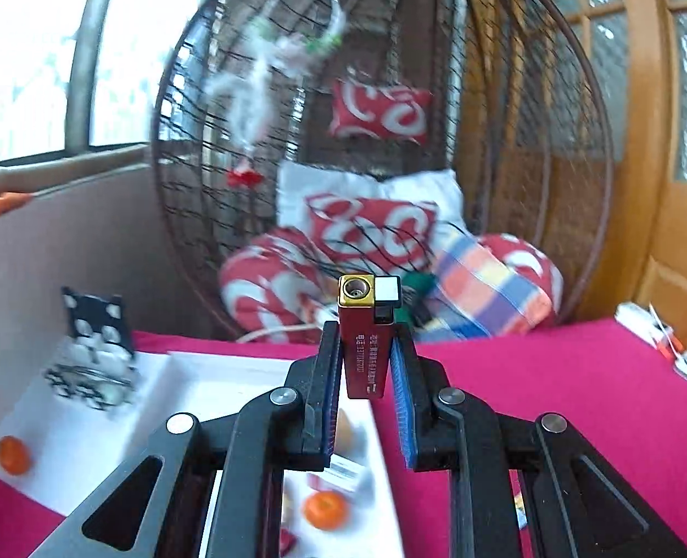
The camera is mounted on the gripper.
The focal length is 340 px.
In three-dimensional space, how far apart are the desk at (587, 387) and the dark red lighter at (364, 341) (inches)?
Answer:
20.6 in
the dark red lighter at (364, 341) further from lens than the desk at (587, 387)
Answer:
no
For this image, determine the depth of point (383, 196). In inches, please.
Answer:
40.8 in
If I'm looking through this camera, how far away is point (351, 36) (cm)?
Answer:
84.7 cm
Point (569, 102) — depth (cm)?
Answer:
66.7 cm
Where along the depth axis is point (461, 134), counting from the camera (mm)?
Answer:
1033 mm
